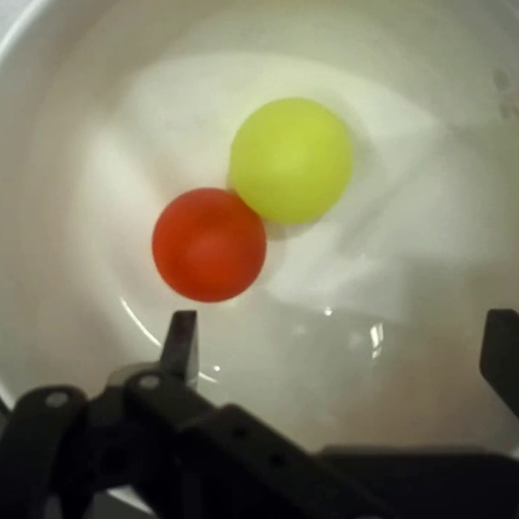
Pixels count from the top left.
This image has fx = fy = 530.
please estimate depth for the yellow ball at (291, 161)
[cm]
The yellow ball at (291, 161) is at a depth of 16.9 centimetres.

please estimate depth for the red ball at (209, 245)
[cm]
The red ball at (209, 245) is at a depth of 17.3 centimetres.

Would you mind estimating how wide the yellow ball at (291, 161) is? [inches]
The real width of the yellow ball at (291, 161) is roughly 1.6 inches.

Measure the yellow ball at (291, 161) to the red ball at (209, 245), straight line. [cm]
Taking depth into account, the yellow ball at (291, 161) and the red ball at (209, 245) are 3.8 centimetres apart.

